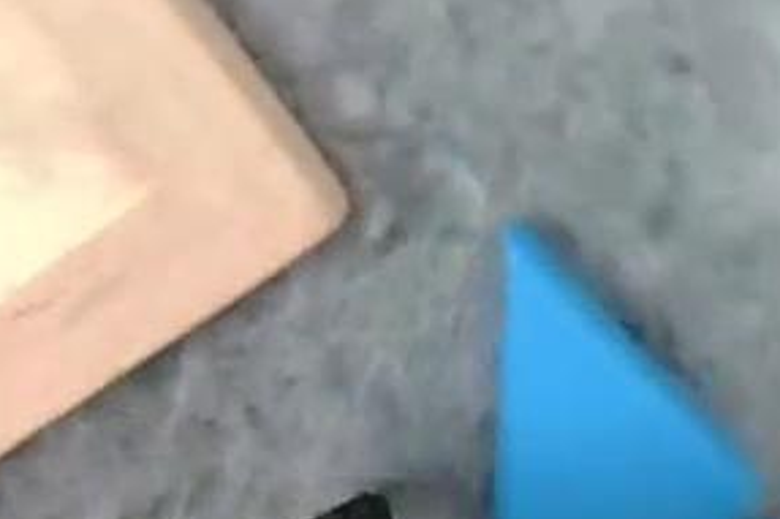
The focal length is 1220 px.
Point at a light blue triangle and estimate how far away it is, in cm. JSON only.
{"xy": [596, 460], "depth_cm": 11.4}
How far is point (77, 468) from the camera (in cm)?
12.0
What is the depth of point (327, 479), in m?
0.122
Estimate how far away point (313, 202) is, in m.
0.101
